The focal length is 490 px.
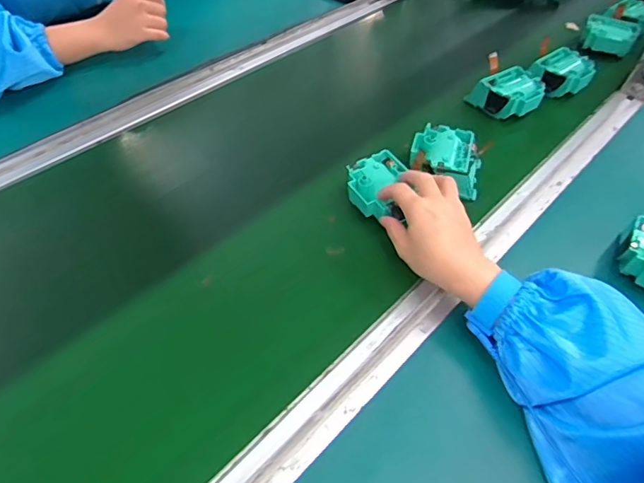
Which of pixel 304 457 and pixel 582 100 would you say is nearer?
pixel 304 457

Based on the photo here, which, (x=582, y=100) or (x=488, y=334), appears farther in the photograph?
(x=582, y=100)

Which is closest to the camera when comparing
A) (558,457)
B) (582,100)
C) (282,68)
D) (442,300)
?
(558,457)

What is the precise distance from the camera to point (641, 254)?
47.0cm

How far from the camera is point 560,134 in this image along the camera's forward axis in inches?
27.81

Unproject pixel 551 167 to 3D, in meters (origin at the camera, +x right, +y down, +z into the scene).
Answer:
(0.270, -0.088, 0.597)

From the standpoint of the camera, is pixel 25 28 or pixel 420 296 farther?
pixel 25 28

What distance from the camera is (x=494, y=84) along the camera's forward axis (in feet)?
2.162

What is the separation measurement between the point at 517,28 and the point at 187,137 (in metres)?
0.666

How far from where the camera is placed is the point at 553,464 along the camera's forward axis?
1.219 ft

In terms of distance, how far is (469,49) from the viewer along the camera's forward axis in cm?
97.0

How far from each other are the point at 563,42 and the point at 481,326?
0.659m

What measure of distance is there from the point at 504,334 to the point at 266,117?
1.977 feet

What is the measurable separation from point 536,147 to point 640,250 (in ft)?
0.897

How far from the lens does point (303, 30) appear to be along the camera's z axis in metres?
0.799

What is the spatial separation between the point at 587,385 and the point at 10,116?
0.734 metres

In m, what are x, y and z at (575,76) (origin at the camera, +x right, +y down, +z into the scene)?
(0.346, -0.227, 0.685)

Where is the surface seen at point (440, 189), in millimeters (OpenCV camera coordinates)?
(111, -50, 471)

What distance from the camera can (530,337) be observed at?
1.247 feet

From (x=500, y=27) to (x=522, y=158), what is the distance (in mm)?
379

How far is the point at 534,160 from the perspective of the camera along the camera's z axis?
0.716 metres

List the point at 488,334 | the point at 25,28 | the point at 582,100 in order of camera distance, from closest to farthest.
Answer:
the point at 488,334
the point at 25,28
the point at 582,100

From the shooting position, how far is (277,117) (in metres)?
0.875
